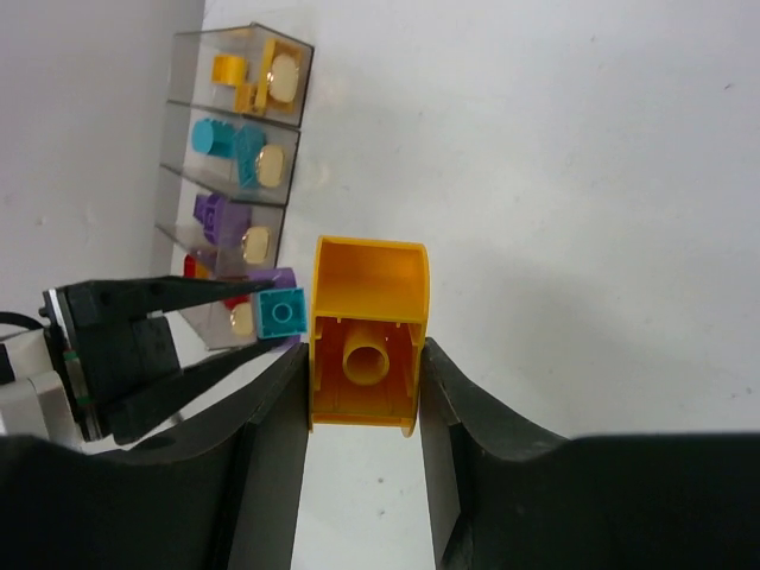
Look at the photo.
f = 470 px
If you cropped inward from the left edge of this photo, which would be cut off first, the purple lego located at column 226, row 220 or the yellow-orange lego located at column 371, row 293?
The purple lego
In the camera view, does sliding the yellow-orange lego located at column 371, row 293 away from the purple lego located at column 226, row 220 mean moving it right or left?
Right
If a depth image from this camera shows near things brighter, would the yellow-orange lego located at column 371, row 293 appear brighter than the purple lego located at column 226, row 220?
Yes
